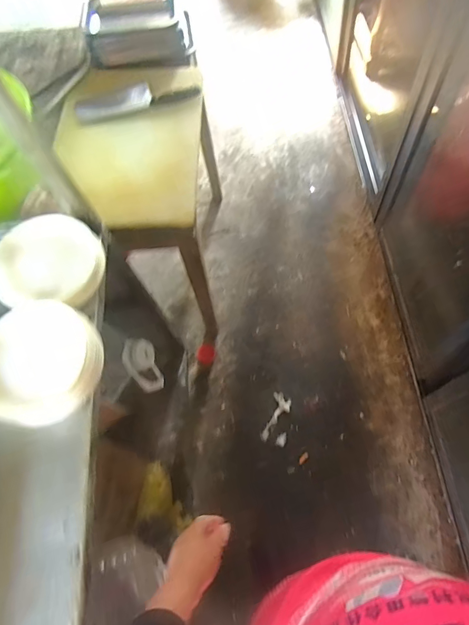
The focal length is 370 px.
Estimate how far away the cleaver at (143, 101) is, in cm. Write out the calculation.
Edges: (77, 119), (200, 87)
Real span ≈ 32.1 cm
Span in the image = √((200 − 77)² + (119 − 87)²) = 127 px
Distance from the camera = focal length × real span / span in the image = 370 × 32.1 / 127 = 93.5 cm
